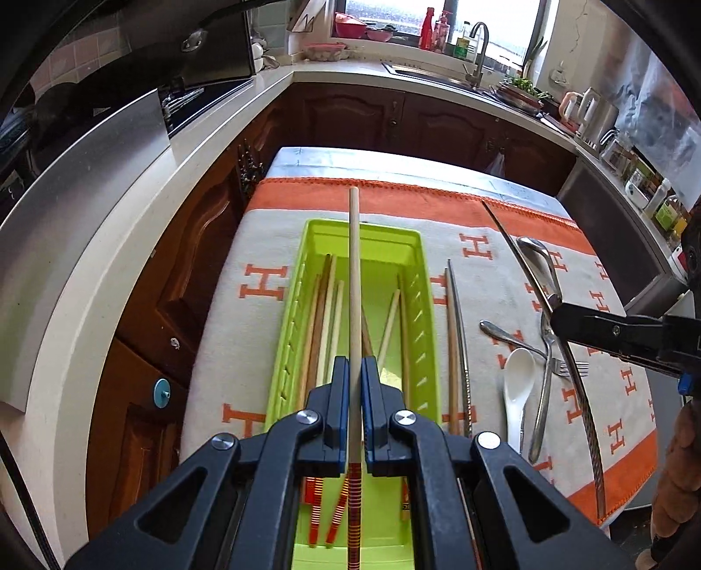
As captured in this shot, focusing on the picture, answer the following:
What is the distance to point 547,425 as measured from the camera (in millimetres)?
200

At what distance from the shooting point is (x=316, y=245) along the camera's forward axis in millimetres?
280

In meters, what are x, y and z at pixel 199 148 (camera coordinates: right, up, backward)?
(-0.179, 0.178, -0.250)

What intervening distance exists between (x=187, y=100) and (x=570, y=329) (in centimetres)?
70.5

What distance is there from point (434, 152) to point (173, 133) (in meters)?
0.80

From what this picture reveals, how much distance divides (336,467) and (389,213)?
330 mm

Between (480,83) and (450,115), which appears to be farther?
(480,83)

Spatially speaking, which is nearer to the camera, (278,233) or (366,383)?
(366,383)

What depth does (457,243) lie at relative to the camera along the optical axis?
33.2cm

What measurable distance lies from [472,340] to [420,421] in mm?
202

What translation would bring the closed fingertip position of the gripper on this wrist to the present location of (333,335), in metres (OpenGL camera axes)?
(-0.014, 0.002, -0.105)

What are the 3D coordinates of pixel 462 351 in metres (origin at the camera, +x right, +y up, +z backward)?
(0.111, -0.053, -0.242)

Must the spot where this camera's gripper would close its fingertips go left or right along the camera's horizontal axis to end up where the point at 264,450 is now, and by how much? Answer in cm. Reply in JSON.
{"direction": "left", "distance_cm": 2.4}

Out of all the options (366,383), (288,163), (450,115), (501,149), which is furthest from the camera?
(501,149)

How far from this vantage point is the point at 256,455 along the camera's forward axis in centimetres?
6.7

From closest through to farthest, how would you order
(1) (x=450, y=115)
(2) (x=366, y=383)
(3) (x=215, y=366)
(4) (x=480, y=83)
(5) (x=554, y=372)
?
(2) (x=366, y=383)
(3) (x=215, y=366)
(5) (x=554, y=372)
(1) (x=450, y=115)
(4) (x=480, y=83)

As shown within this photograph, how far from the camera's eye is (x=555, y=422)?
20.2cm

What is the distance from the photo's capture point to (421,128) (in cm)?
73.1

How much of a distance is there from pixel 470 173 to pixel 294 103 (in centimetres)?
58.4

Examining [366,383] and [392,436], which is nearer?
[392,436]

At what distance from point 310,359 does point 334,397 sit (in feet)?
0.43

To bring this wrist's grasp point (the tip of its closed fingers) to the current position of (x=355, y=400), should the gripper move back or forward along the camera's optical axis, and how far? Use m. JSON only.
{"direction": "back", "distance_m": 0.026}

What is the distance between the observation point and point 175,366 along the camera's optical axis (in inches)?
11.22

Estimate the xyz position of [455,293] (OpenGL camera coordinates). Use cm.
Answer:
(11.7, 0.4, -27.9)

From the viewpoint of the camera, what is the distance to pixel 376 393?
95 mm

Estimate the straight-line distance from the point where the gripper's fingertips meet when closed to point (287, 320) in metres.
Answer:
0.08

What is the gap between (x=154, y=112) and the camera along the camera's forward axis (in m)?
0.20
